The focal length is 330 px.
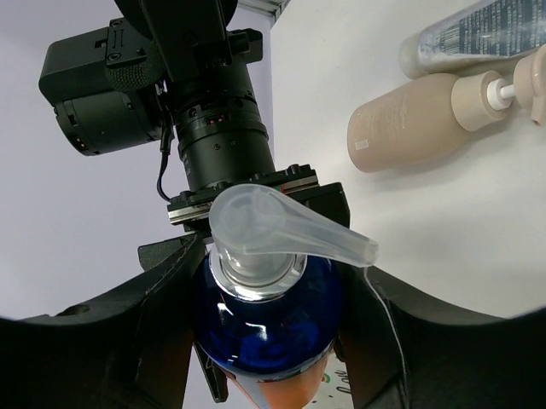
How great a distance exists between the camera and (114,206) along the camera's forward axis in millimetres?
604

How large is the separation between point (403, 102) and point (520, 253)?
169mm

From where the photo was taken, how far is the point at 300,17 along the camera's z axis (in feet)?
2.091

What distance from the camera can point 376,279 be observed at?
9.8 centimetres

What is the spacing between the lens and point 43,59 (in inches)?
22.75

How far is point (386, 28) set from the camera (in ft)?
1.393

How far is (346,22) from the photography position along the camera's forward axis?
0.502 metres

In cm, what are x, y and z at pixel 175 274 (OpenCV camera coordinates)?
(-3.1, 2.1, 10.3)

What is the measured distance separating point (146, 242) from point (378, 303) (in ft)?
1.967

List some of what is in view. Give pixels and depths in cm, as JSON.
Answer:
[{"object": "silver tube", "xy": [478, 35], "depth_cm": 27.3}, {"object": "blue shoulder", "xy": [273, 324], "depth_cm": 10.4}, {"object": "beige bottle", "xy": [409, 128], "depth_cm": 31.5}]

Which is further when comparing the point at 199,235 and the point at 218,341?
the point at 199,235

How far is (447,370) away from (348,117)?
0.472m

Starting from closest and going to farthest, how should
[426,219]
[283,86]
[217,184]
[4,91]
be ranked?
[217,184], [426,219], [4,91], [283,86]

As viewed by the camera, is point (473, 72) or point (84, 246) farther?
point (84, 246)

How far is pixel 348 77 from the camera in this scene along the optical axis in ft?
1.624

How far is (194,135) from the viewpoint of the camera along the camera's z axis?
199 mm

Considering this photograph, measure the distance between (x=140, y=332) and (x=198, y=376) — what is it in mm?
639

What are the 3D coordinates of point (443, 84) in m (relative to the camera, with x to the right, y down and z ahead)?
(0.150, -0.109, 0.292)
